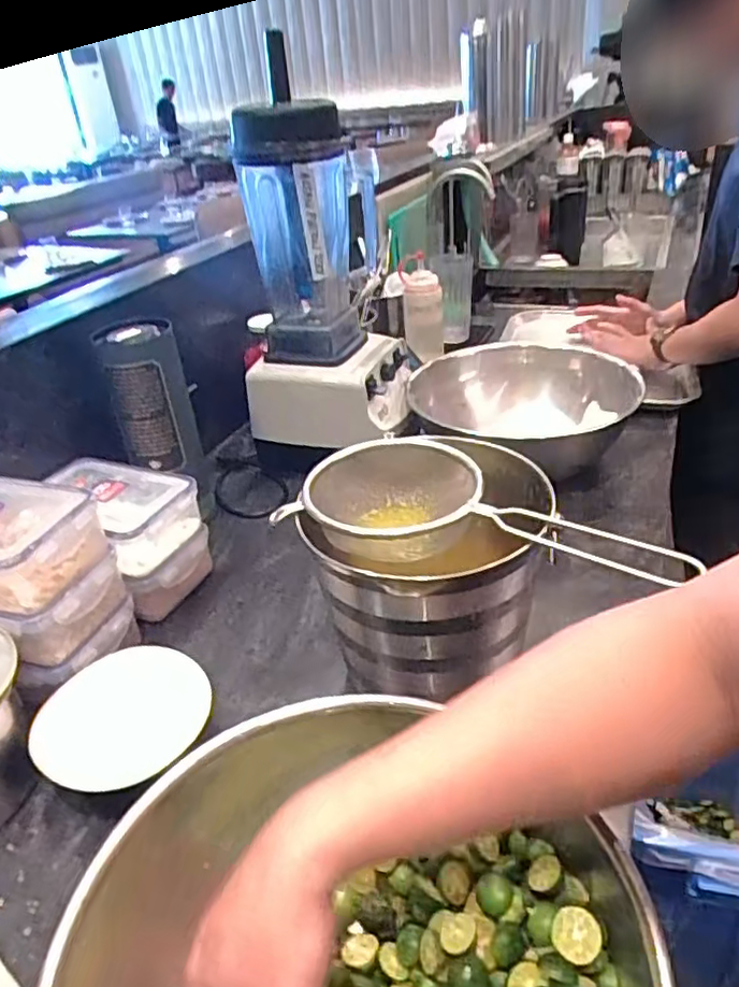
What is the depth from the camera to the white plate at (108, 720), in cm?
58.4
